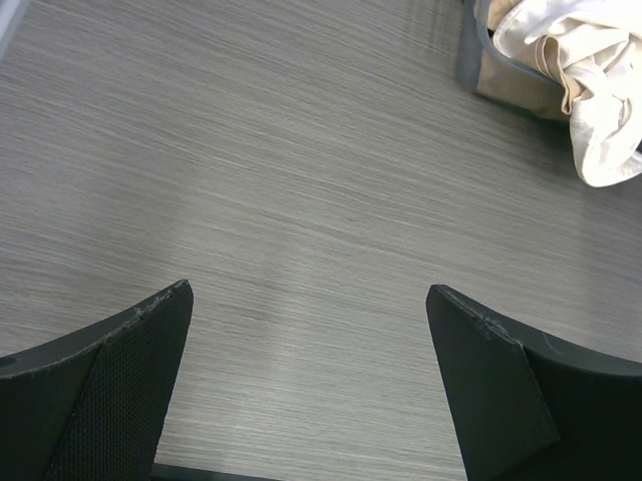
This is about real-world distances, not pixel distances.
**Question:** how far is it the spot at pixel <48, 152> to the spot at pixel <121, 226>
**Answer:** 8.8 cm

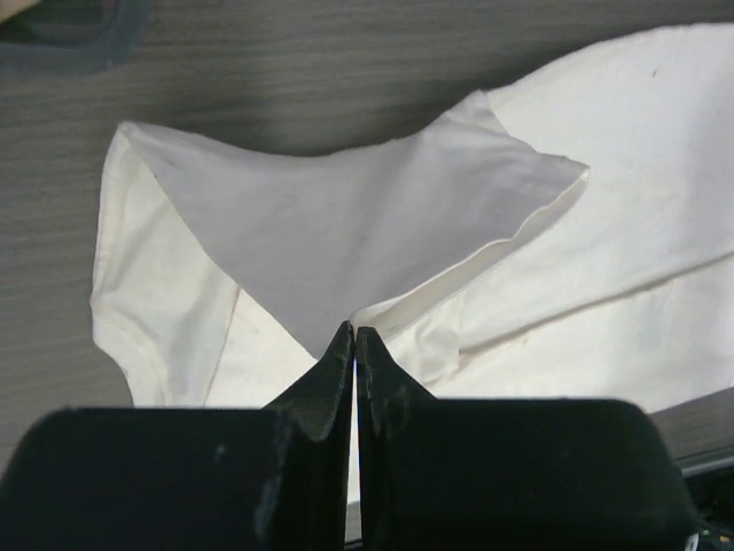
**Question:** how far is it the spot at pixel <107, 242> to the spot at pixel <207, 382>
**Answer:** 12.7 cm

